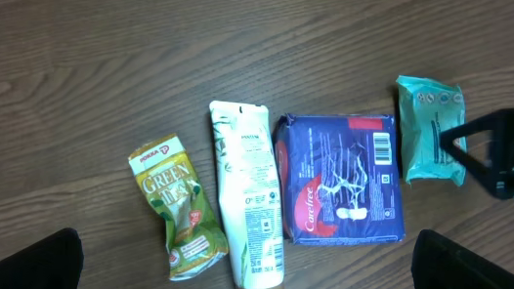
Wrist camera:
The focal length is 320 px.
You're trying to reach the barcode at (381, 137). Move left or right?
=> right
You're trying to reach the teal packet at (431, 100). Move left or right?
=> right
You're trying to reach the green packet at (166, 177). Move left or right?
=> left
You're trying to reach the purple pack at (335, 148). Move left or right?
=> right
Looking at this frame, how far are the fingertips from the white tube? Roughly is fine. Write numbers in words.
=> twenty-two centimetres
